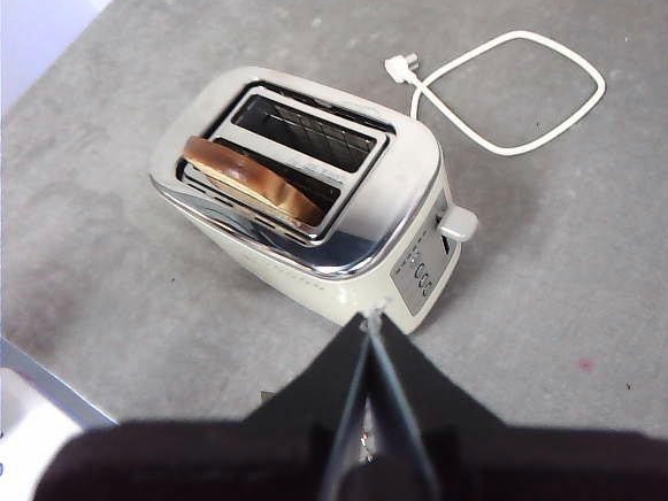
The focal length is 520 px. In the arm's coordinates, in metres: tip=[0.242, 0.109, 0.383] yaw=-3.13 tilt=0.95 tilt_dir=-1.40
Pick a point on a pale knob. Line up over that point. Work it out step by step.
Pale knob: at (457, 223)
Going straight down, the gripper lands at: (465, 483)
Offset right in the picture: about 0.016 m
Offset up in the picture: about 0.169 m
Picture right, in the arm's axes = (cos(yaw), sin(yaw)) = (cos(-3.13), sin(-3.13)) = (-1.000, -0.012)
Picture up, in the arm's axes = (-sin(yaw), cos(yaw)) = (0.012, -1.000)
Move = offset right * picture right + offset up * picture up = 0.016 * (-1.000, -0.012) + 0.169 * (0.012, -1.000) = (-0.014, -0.169) m
Target = tip + move = (0.242, 0.109) + (-0.014, -0.169) = (0.228, -0.060) m
Distance to move = sqrt((-0.014)^2 + (-0.169)^2) = 0.170 m
Lined up to begin with (within 0.02 m)? 0.170 >= 0.02, so no
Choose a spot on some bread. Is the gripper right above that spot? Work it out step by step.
Bread: at (255, 182)
Going straight down, the gripper lands at: (465, 483)
Offset right in the picture: about -0.114 m
Offset up in the picture: about 0.162 m
Picture right, in the arm's axes = (cos(yaw), sin(yaw)) = (cos(-3.13), sin(-3.13)) = (-1.000, -0.012)
Picture up, in the arm's axes = (-sin(yaw), cos(yaw)) = (0.012, -1.000)
Move = offset right * picture right + offset up * picture up = -0.114 * (-1.000, -0.012) + 0.162 * (0.012, -1.000) = (0.116, -0.161) m
Target = tip + move = (0.242, 0.109) + (0.116, -0.161) = (0.358, -0.052) m
Distance to move = sqrt(0.116^2 + (-0.161)^2) = 0.198 m
Lined up (within 0.02 m)? 0.198 >= 0.02, so no
